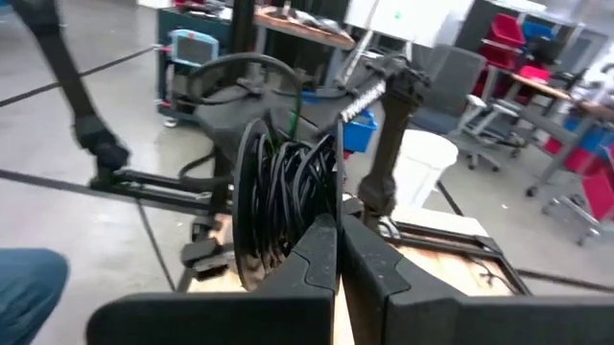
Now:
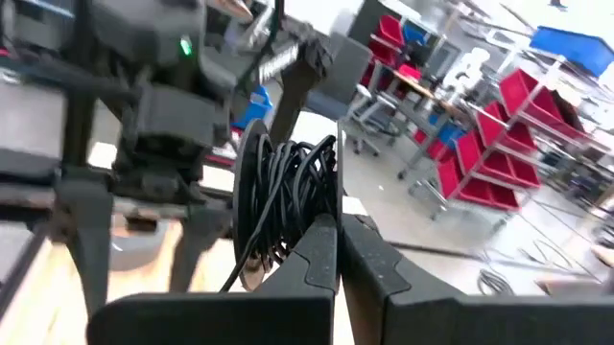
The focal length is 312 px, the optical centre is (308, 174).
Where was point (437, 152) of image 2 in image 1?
[580, 163]
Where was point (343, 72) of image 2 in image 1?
[451, 84]
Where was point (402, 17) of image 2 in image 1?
[520, 14]
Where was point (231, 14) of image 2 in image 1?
[333, 45]
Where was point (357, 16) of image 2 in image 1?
[464, 22]
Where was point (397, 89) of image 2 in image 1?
[519, 94]
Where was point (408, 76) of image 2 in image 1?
[532, 77]
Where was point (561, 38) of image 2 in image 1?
out of view
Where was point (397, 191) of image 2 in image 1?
[527, 210]
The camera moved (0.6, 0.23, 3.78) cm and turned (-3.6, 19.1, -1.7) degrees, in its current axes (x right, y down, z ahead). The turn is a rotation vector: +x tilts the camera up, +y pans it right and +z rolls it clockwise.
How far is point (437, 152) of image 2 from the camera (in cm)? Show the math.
Match in image 1: (580, 163)
Lens distortion: small
Corrected for the turn = (580, 163) rotated by (3.6, -19.1, 1.7) degrees = (435, 152)
Parallax in x = 435 - 437 = -2 px, too small to triangulate
Depth by eye: about 347.7 cm
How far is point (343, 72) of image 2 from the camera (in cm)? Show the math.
Match in image 1: (451, 84)
Lens distortion: small
Corrected for the turn = (451, 84) rotated by (3.6, -19.1, 1.7) degrees = (342, 74)
Parallax in y = 74 - 72 = 2 px, too small to triangulate
Depth by eye: about 305.4 cm
